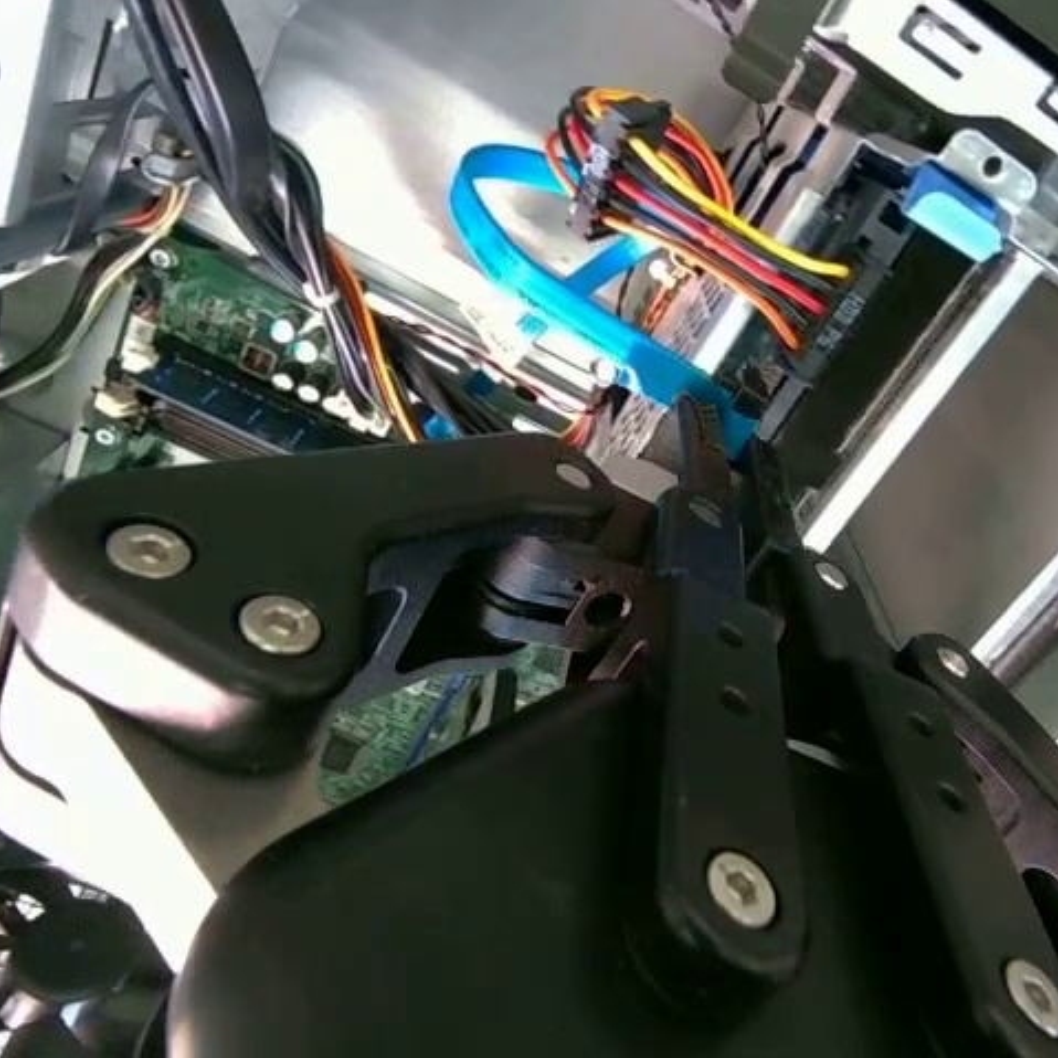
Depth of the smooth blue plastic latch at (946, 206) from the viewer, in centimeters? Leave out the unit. 14.2
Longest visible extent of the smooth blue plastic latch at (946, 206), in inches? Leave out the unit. 0.7
